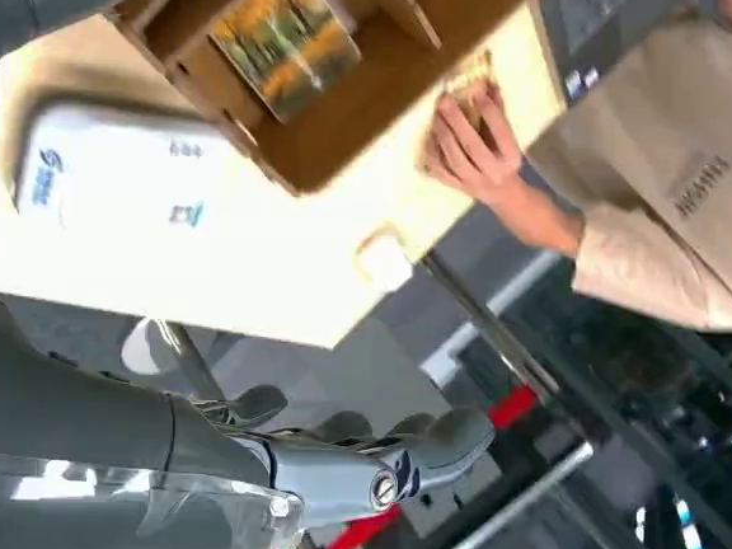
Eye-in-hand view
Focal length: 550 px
Prompt: Checking: how far is the spot at (423, 83) from my camera right now (centimetres)?
Response: 30.0

Prompt: Am I right that the spot at (582, 117) is closer to the camera than the spot at (60, 40), or not?
Response: No.

Prompt: I want to know how far the spot at (730, 244) is from the camera. Use centimetres.
Response: 73.9

Prompt: distance from the spot at (582, 117) to the spot at (352, 148) (centimetres)?
Response: 67.0

Prompt: What's the camera's distance to the spot at (425, 519) (centimetres)?
Response: 107.6

